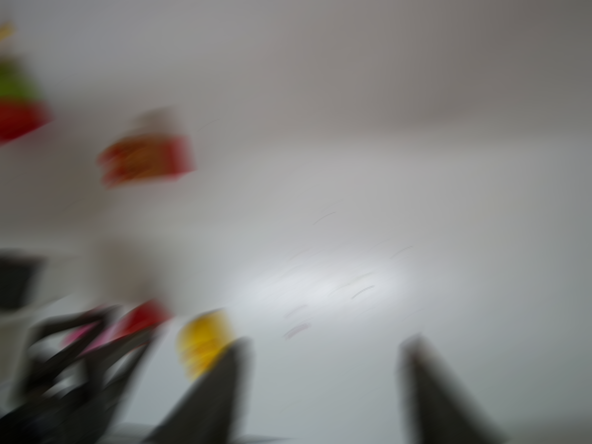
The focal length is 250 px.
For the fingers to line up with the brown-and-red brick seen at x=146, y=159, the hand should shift 14.4 centimetres to the left.
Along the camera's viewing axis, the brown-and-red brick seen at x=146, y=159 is 20.3 centimetres out.
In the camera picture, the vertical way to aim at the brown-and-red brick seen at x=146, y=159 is up.
